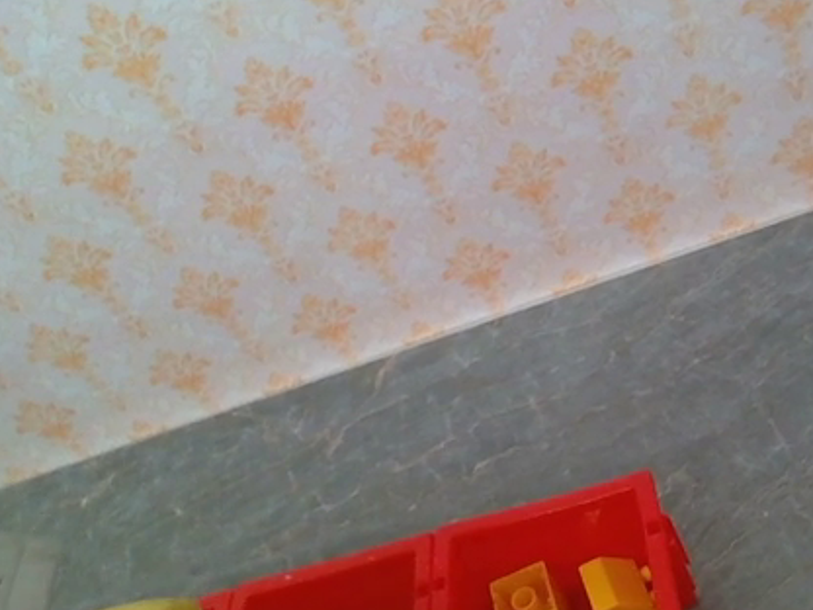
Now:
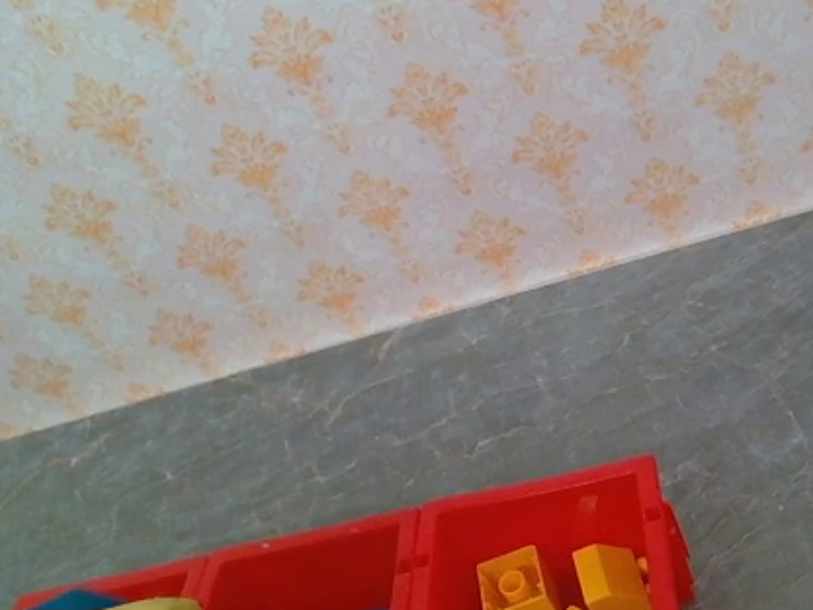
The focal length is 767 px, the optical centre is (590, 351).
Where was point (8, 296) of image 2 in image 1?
[10, 345]
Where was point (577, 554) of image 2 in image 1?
[583, 568]
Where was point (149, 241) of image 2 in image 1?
[145, 285]
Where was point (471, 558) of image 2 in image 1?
[485, 577]
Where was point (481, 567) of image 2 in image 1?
[494, 586]
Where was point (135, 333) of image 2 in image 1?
[136, 374]
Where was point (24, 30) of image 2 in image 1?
[15, 93]
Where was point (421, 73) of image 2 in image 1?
[400, 112]
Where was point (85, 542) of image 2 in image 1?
[101, 581]
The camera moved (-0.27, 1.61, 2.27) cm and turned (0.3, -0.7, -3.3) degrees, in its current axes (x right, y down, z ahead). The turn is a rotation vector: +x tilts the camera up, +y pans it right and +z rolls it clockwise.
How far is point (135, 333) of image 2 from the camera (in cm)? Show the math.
In image 1: (136, 374)
Lens distortion: small
With the camera's turn undone = (136, 374) rotated by (-0.3, 0.7, 3.3) degrees = (148, 352)
Disparity in y = 352 - 333 = 19 px
Pixels from centre = 352 - 351 = 1 px
Depth = (focal length * move down - pixels from centre * move ahead) / disparity = (767 * 1.61 - 1 * 2.27) / 19 = (1234.87 - 2.27) / 19 = 1232.6 / 19 = 64.9 cm
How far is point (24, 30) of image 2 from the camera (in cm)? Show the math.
In image 1: (15, 93)
Lens distortion: small
With the camera's turn undone = (15, 93) rotated by (-0.3, 0.7, 3.3) degrees = (46, 68)
Disparity in y = 68 - 30 = 38 px
Pixels from centre = 68 - 351 = -283 px
Depth = (focal length * move down - pixels from centre * move ahead) / disparity = (767 * 1.61 - (-283) * 2.27) / 38 = (1234.87 - (-642.41)) / 38 = 1877.28 / 38 = 49.4 cm
